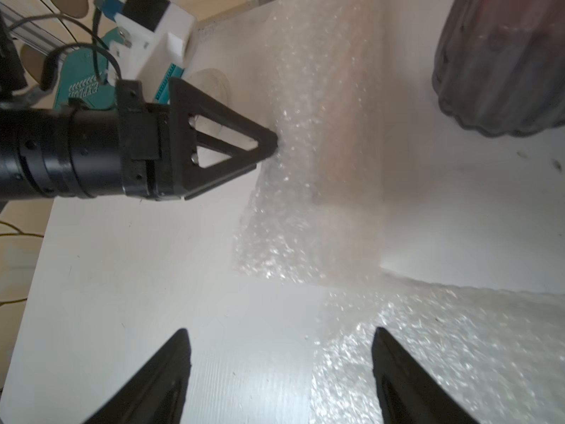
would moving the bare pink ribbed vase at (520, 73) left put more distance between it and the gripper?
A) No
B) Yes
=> A
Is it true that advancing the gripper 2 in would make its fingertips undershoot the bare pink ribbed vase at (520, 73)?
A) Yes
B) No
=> A
